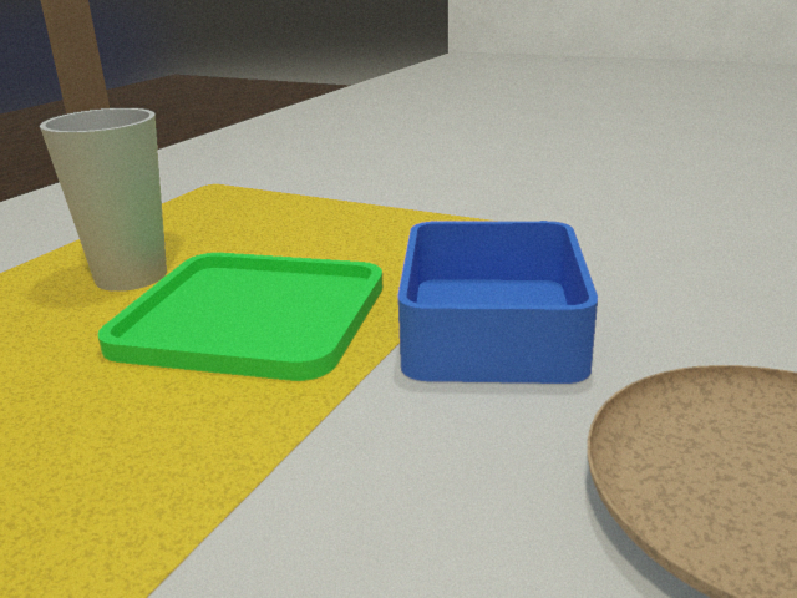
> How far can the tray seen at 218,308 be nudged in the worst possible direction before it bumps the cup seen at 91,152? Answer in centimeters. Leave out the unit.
1.4
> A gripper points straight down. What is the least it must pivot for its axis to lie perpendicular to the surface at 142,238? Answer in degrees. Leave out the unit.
85
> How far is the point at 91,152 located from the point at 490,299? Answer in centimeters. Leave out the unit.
25.8
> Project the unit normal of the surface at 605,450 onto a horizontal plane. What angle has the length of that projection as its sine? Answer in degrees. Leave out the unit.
38
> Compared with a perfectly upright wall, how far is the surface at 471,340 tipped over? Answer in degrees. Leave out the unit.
0
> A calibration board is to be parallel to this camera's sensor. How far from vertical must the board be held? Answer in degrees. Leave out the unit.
26
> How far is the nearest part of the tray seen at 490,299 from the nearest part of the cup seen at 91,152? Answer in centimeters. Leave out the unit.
17.0
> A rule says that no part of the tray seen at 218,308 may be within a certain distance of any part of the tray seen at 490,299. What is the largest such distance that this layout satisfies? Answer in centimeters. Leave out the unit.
1.9
